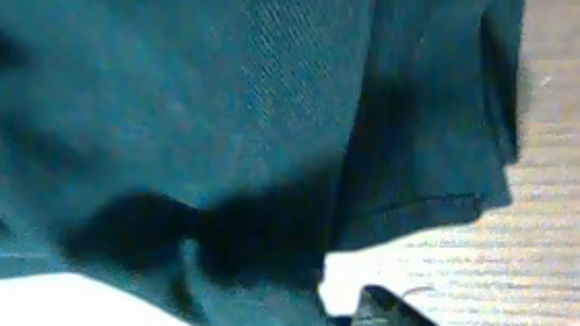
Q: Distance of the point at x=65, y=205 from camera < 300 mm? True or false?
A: true
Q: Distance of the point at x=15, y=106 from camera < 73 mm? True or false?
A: false
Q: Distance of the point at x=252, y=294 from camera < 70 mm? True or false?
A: false
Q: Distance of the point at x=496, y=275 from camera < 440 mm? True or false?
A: true
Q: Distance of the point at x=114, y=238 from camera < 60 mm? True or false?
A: false
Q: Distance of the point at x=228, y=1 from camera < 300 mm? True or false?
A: true
